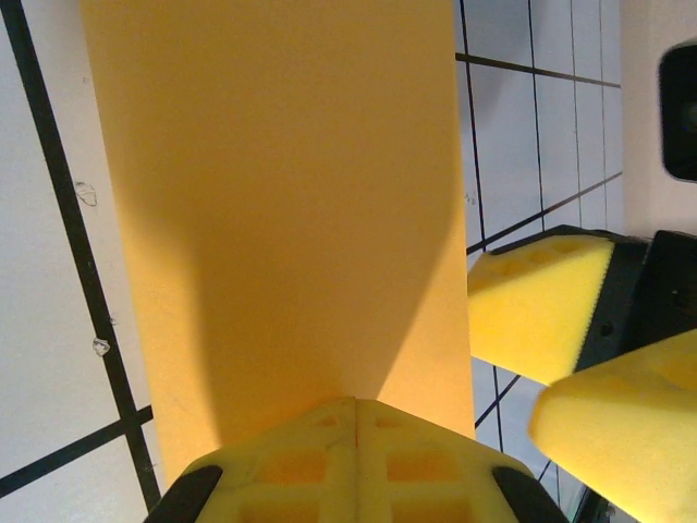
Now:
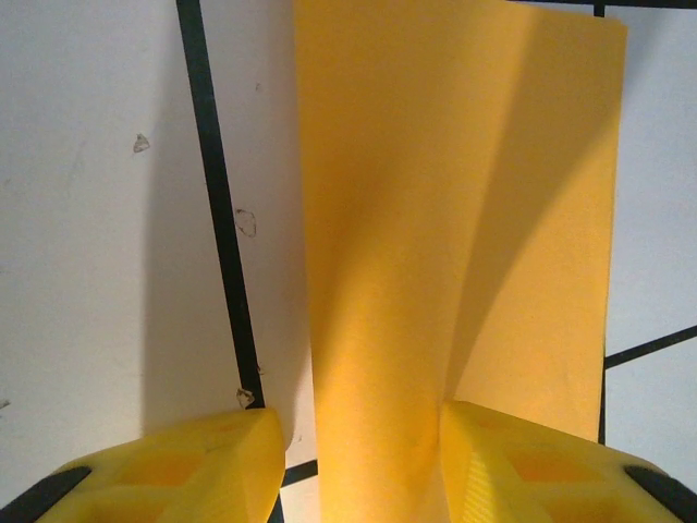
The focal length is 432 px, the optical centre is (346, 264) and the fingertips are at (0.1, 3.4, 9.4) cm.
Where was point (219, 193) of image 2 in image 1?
[57, 162]
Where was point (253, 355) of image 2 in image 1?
[104, 309]
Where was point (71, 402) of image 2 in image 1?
out of view
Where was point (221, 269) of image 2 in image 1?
[66, 229]
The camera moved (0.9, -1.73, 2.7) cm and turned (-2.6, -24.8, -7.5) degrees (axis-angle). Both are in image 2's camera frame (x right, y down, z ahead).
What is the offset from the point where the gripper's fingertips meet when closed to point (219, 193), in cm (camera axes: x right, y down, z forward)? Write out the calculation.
In image 1: (57, 162)
Lens distortion: small
Without the rotation = (57, 162) rotated by (2.6, 24.8, 7.5) degrees = (289, 138)
Parallax in x = 289 - 219 = 70 px
Pixels from centre = 289 - 346 = -57 px
Depth = (focal length * move right - pixels from centre * move ahead) / parallax = (432 * 0.9 - (-57) * 2.7) / 70 = (388.8 - (-153.9)) / 70 = 542.7 / 70 = 7.8 cm
Right of the camera = (x - centre x) * depth / focal length = (219 - 346) * 7.8 / 432 = -2.3 cm
Down from the camera = (y - centre y) * depth / focal length = (193 - 264) * 7.8 / 432 = -1.3 cm
Offset = (right, down, depth) - fingertips = (-2.3, -1.3, 7.8) - (0.1, 3.4, 9.4) = (-2.4, -4.7, -1.6) cm
Between the fingers? no
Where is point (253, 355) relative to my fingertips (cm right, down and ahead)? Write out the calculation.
In image 1: (104, 309)
Lens distortion: small
Without the rotation = (104, 309) rotated by (2.6, 24.8, 7.5) degrees = (310, 268)
Parallax in y = 268 - 355 = -87 px
Pixels from centre = 268 - 264 = 4 px
Depth = (focal length * move down - pixels from centre * move ahead) / parallax = (432 * (-1.73) - 4 * 2.7) / (-87) = (-747.36 - 10.8) / (-87) = -758.16 / (-87) = 8.7 cm
Right of the camera = (x - centre x) * depth / focal length = (253 - 346) * 8.7 / 432 = -1.9 cm
Down from the camera = (y - centre y) * depth / focal length = (355 - 264) * 8.7 / 432 = 1.8 cm
Offset = (right, down, depth) - fingertips = (-1.9, 1.8, 8.7) - (0.1, 3.4, 9.4) = (-2.0, -1.6, -0.7) cm
Between the fingers? maybe
